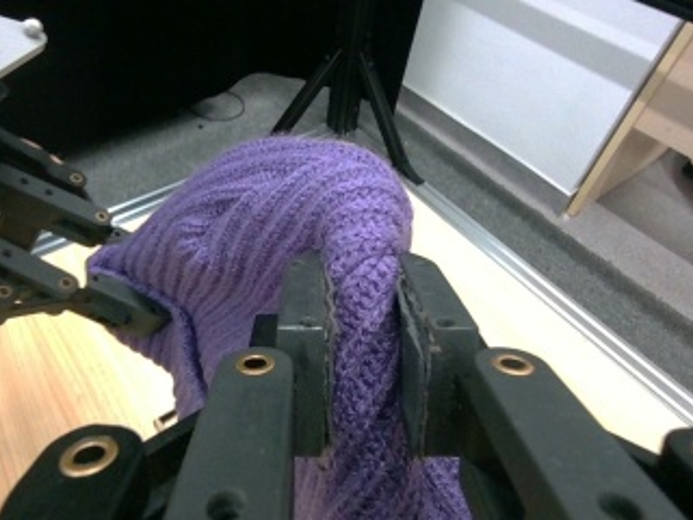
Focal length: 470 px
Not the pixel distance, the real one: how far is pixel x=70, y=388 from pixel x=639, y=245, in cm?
151.4 centimetres.
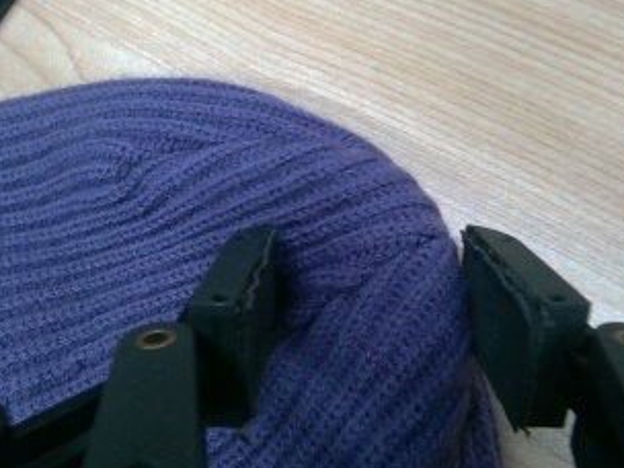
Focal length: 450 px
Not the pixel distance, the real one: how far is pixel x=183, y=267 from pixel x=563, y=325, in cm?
7.3 centimetres.
